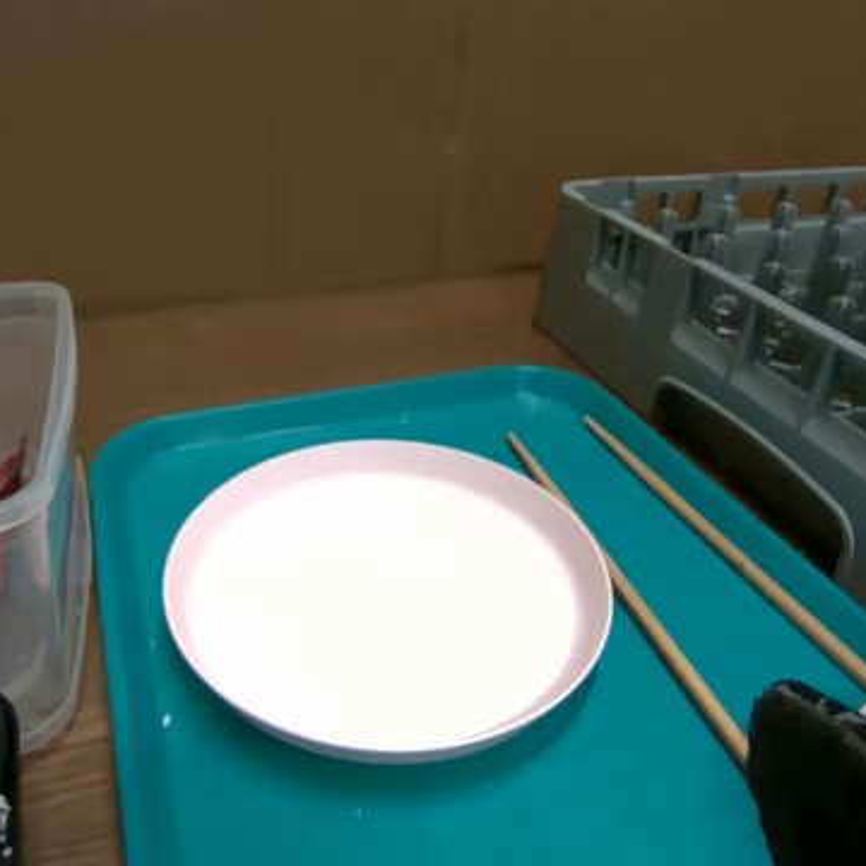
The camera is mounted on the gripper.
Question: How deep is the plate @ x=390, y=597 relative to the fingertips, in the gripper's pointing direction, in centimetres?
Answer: 20.3

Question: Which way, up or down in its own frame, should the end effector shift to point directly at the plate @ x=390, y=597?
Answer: down

